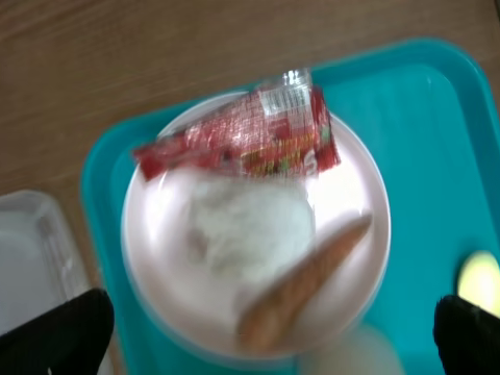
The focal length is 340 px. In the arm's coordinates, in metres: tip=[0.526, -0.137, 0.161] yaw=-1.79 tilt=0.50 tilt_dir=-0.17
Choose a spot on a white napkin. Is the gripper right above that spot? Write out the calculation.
White napkin: pixel (248, 223)
Where the gripper would land: (279, 245)
Offset right in the image: about -0.021 m
Offset up in the image: about 0.016 m
Image right, in the arm's axes = (cos(yaw), sin(yaw)) = (cos(-1.79), sin(-1.79)) = (-0.217, -0.976)
Image up, in the arm's axes = (-sin(yaw), cos(yaw)) = (0.976, -0.217)
Move = offset right * image right + offset up * image up = -0.021 * (-0.217, -0.976) + 0.016 * (0.976, -0.217) = (0.020, 0.017) m
New position = tip + move = (0.526, -0.137) + (0.020, 0.017) = (0.546, -0.120) m
Length of the move = sqrt(0.020^2 + 0.017^2) = 0.026 m
Lined up (within 0.02 m)? 0.026 >= 0.02, so no
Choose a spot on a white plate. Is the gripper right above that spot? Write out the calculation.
White plate: pixel (150, 272)
Where the gripper would land: (279, 245)
Offset right in the image: about -0.094 m
Offset up in the image: about -0.021 m
Image right, in the arm's axes = (cos(yaw), sin(yaw)) = (cos(-1.79), sin(-1.79)) = (-0.217, -0.976)
Image up, in the arm's axes = (-sin(yaw), cos(yaw)) = (0.976, -0.217)
Move = offset right * image right + offset up * image up = -0.094 * (-0.217, -0.976) + (-0.021) * (0.976, -0.217) = (0.000, 0.096) m
New position = tip + move = (0.526, -0.137) + (0.000, 0.096) = (0.526, -0.041) m
Length of the move = sqrt(0.000^2 + 0.096^2) = 0.096 m
Lined up (within 0.02 m)? 0.096 >= 0.02, so no
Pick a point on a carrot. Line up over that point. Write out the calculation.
Carrot: pixel (300, 281)
Where the gripper would land: (279, 245)
Offset right in the image: about 0.015 m
Offset up in the image: about -0.023 m
Image right, in the arm's axes = (cos(yaw), sin(yaw)) = (cos(-1.79), sin(-1.79)) = (-0.217, -0.976)
Image up, in the arm's axes = (-sin(yaw), cos(yaw)) = (0.976, -0.217)
Move = offset right * image right + offset up * image up = 0.015 * (-0.217, -0.976) + (-0.023) * (0.976, -0.217) = (-0.026, -0.010) m
New position = tip + move = (0.526, -0.137) + (-0.026, -0.010) = (0.500, -0.147) m
Length of the move = sqrt((-0.026)^2 + (-0.010)^2) = 0.028 m
Lined up before the move (within 0.02 m)? 0.028 >= 0.02, so no
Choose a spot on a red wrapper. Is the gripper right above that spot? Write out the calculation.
Red wrapper: pixel (248, 138)
Where the gripper would land: (279, 245)
Offset right in the image: about -0.020 m
Offset up in the image: about 0.071 m
Image right, in the arm's axes = (cos(yaw), sin(yaw)) = (cos(-1.79), sin(-1.79)) = (-0.217, -0.976)
Image up, in the arm's axes = (-sin(yaw), cos(yaw)) = (0.976, -0.217)
Move = offset right * image right + offset up * image up = -0.020 * (-0.217, -0.976) + 0.071 * (0.976, -0.217) = (0.074, 0.004) m
New position = tip + move = (0.526, -0.137) + (0.074, 0.004) = (0.600, -0.133) m
Length of the move = sqrt(0.074^2 + 0.004^2) = 0.074 m
Lined up (within 0.02 m)? 0.074 >= 0.02, so no
